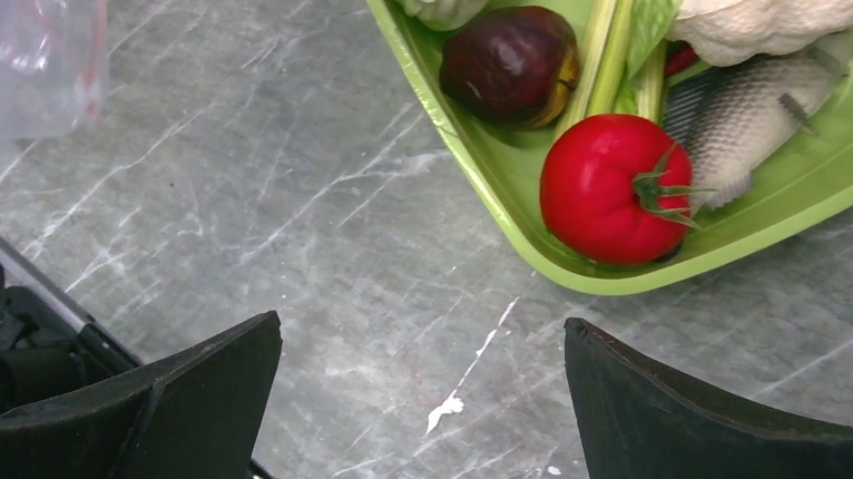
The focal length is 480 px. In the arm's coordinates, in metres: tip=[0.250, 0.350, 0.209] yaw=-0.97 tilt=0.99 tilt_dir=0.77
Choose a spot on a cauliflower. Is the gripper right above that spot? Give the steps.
Cauliflower: pixel (732, 28)
Where the gripper would land: (499, 318)
Gap right in the picture ≈ 0.125 m
Gap up in the picture ≈ 0.138 m
Picture right, in the arm's axes = (cos(yaw), sin(yaw)) = (cos(-0.97), sin(-0.97)) = (0.565, -0.825)
Picture up, in the arm's axes = (-sin(yaw), cos(yaw)) = (0.825, 0.565)
Move = gap right × picture right + gap up × picture up = 0.125 × (0.565, -0.825) + 0.138 × (0.825, 0.565) = (0.184, -0.025) m
Target = tip + move = (0.250, 0.350) + (0.184, -0.025) = (0.434, 0.325) m
Distance to move = √(0.184² + (-0.025)²) = 0.186 m
Lined up (within 0.02 m)? 0.186 ≥ 0.02, so no
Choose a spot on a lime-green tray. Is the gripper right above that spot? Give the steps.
Lime-green tray: pixel (826, 172)
Where the gripper would land: (499, 318)
Gap right in the picture ≈ 0.194 m
Gap up in the picture ≈ 0.084 m
Picture right, in the arm's axes = (cos(yaw), sin(yaw)) = (cos(-0.97), sin(-0.97)) = (0.565, -0.825)
Picture up, in the arm's axes = (-sin(yaw), cos(yaw)) = (0.825, 0.565)
Move = gap right × picture right + gap up × picture up = 0.194 × (0.565, -0.825) + 0.084 × (0.825, 0.565) = (0.179, -0.113) m
Target = tip + move = (0.250, 0.350) + (0.179, -0.113) = (0.429, 0.237) m
Distance to move = √(0.179² + (-0.113)²) = 0.212 m
Lined up (within 0.02 m)? 0.212 ≥ 0.02, so no
